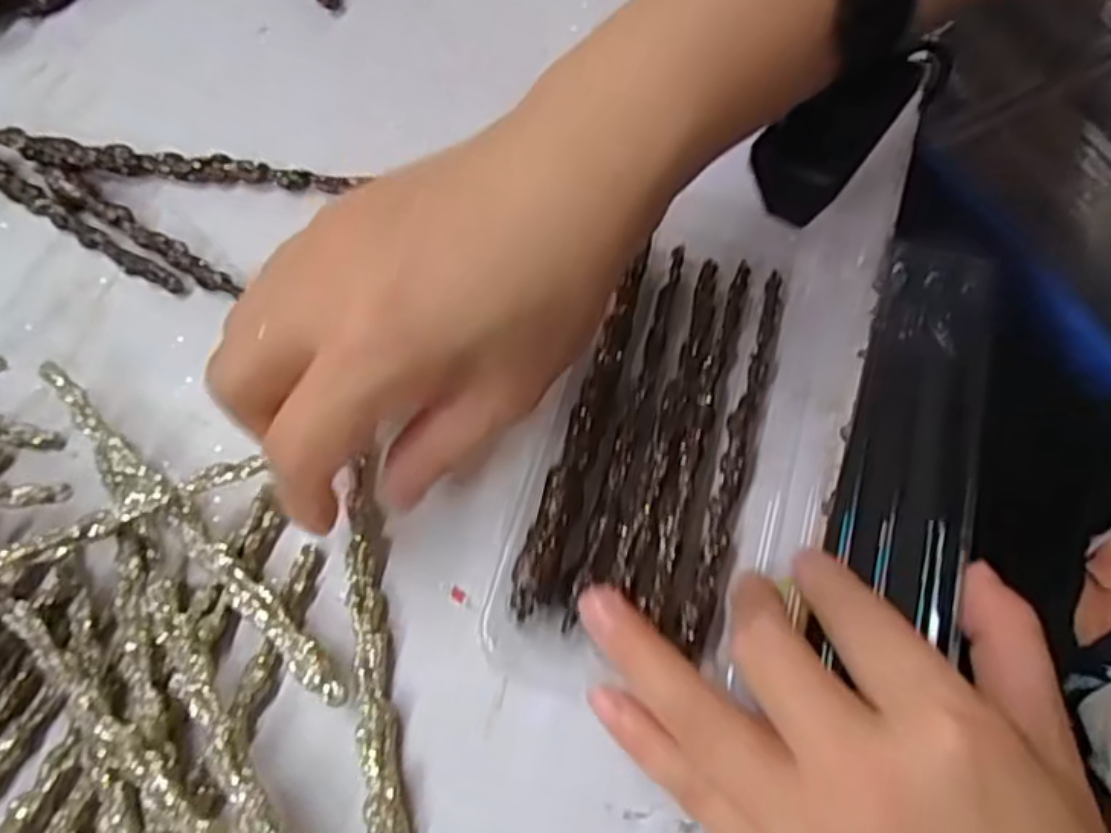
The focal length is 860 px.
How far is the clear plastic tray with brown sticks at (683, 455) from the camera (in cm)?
30.0
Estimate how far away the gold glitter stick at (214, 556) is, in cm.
28.2
